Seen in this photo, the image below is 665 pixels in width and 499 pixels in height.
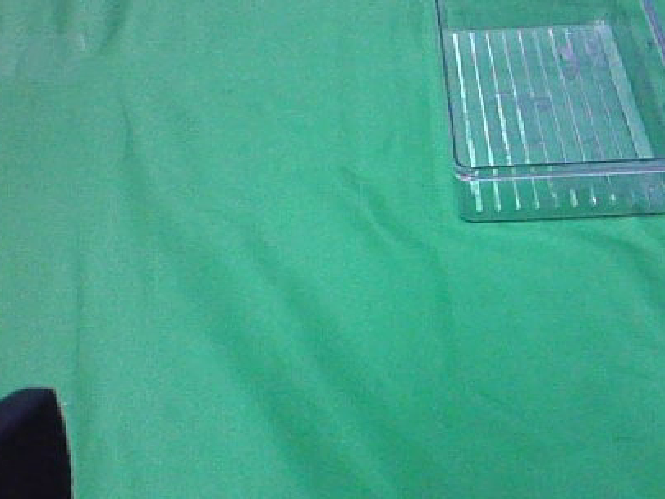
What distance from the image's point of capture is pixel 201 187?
0.49 m

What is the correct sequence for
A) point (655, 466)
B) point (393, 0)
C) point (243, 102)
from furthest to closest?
point (393, 0), point (243, 102), point (655, 466)

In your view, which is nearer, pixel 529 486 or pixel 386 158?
pixel 529 486

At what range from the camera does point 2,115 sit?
53.7 cm

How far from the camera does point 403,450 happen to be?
1.235 ft

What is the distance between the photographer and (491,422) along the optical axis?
381 millimetres

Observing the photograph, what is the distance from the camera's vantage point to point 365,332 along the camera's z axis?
41.6cm

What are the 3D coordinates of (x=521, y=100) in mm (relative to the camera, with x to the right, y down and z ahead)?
(121, -96, 512)

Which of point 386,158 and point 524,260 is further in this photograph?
point 386,158

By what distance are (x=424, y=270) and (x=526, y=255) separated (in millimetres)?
57

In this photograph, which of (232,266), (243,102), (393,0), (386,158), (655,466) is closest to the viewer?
(655,466)

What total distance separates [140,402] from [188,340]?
0.04 metres

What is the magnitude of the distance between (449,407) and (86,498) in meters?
0.17

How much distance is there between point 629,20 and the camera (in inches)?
20.50

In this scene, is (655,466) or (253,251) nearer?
(655,466)

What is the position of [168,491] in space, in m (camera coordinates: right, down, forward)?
(-0.073, 0.108, 0.375)

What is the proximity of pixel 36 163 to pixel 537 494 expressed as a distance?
348 mm

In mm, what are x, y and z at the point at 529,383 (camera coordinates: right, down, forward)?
(96, 65, 391)

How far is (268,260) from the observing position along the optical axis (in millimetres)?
450

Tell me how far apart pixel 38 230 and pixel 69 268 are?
0.118 ft

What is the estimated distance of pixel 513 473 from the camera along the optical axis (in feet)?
1.20

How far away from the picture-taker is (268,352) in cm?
41.4

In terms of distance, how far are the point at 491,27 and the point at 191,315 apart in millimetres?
293
